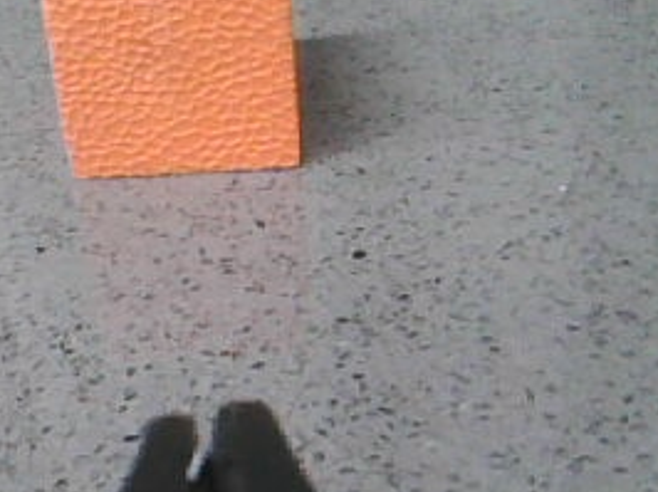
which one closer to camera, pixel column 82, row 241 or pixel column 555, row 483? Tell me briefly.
Pixel column 555, row 483.

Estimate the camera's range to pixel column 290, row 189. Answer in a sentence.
That's 30.1cm.

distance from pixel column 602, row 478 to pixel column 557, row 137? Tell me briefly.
Approximately 12.0cm.

